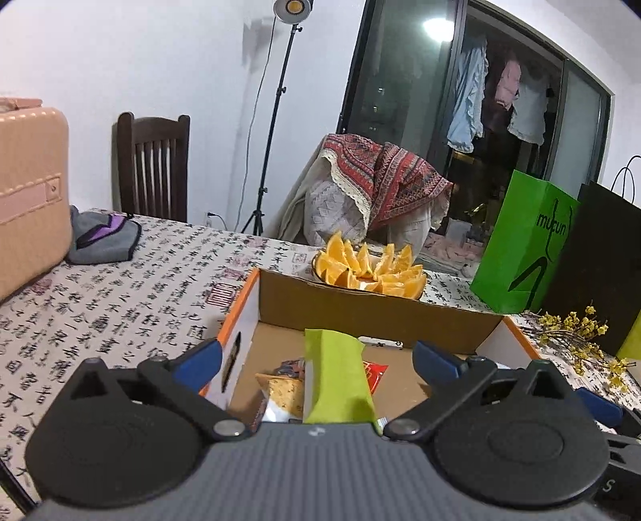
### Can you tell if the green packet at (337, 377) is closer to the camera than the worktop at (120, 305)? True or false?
true

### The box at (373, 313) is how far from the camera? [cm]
33.8 cm

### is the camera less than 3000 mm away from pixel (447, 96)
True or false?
true

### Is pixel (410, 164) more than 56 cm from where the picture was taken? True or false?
true

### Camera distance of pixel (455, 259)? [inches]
115.1 in

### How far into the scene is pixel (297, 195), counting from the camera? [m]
1.133 m

